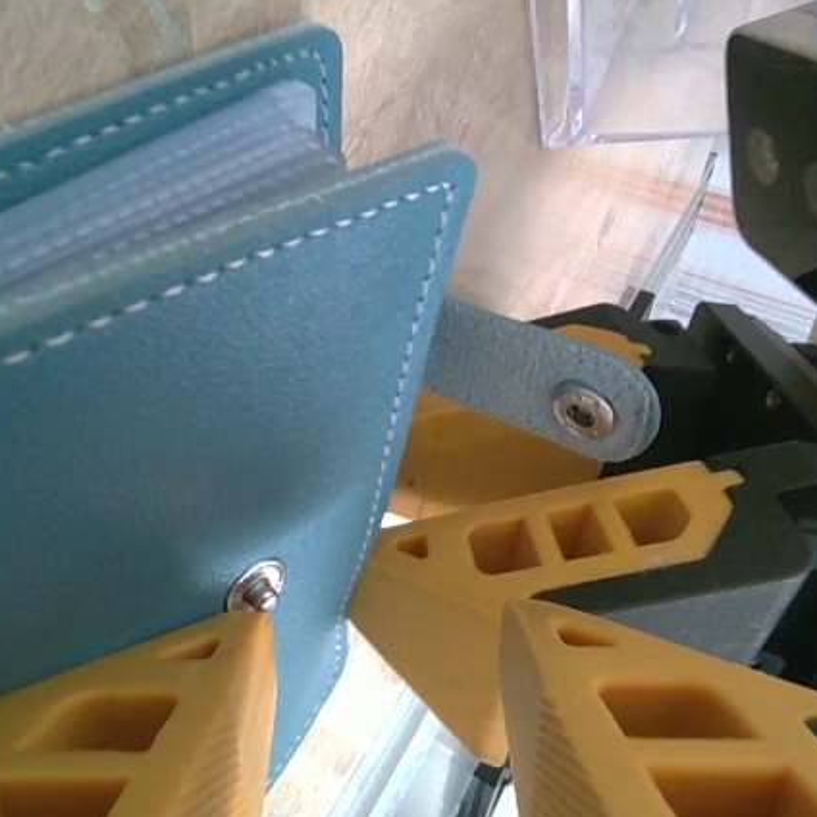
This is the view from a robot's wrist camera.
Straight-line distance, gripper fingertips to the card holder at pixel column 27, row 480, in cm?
approx. 5.1 centimetres
